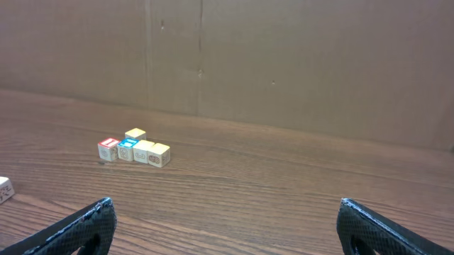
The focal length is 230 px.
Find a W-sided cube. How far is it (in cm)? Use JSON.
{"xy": [108, 149], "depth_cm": 41.5}
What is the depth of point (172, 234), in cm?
29.7
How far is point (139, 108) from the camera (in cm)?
66.7
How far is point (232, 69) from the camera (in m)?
0.58
